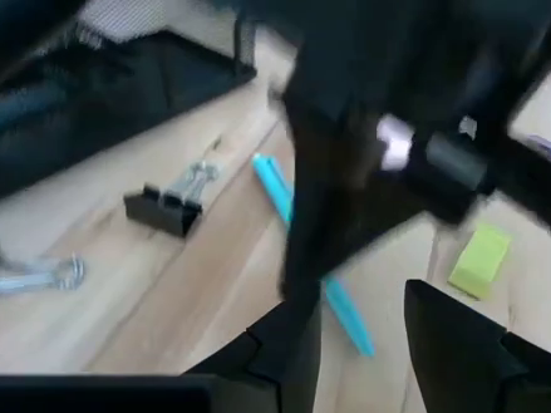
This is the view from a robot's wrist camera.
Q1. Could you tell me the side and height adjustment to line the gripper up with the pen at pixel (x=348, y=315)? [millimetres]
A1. 2 millimeters left / 45 millimeters down

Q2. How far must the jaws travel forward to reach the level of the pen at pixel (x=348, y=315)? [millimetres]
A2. Around 65 millimeters

